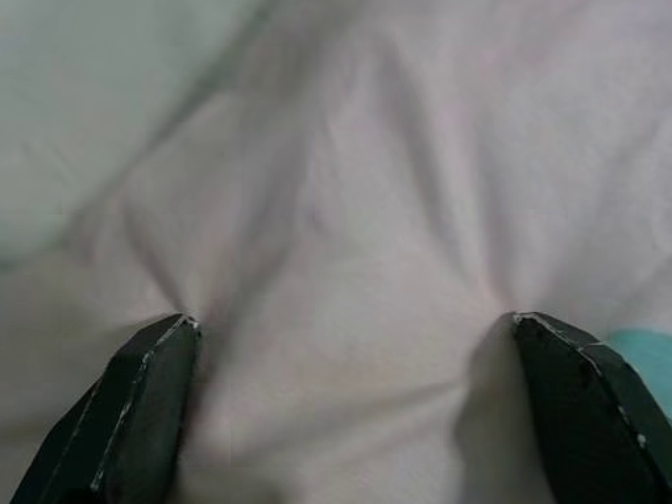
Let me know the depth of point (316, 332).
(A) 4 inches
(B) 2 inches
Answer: A
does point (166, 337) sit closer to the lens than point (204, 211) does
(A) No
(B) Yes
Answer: B
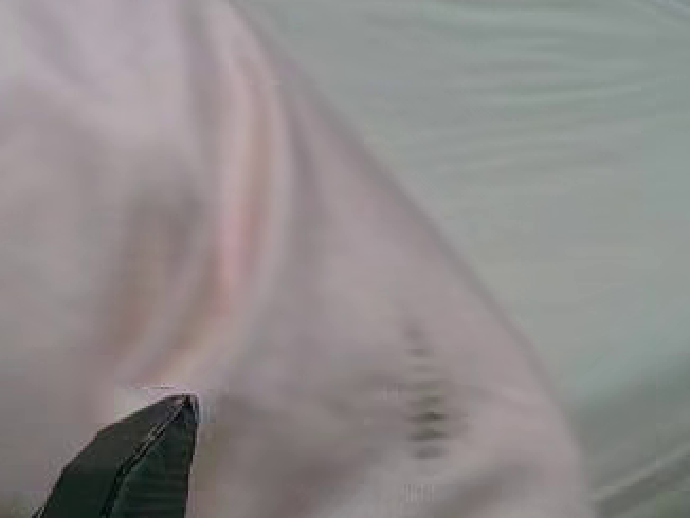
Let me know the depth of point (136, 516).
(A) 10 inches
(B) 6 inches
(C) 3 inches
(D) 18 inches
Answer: C
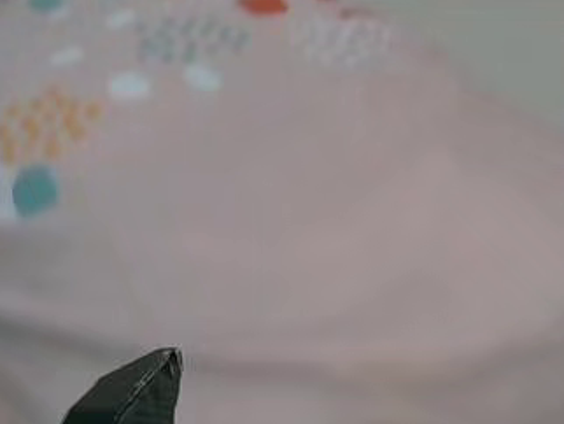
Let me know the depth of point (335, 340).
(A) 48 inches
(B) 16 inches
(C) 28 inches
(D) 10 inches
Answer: D
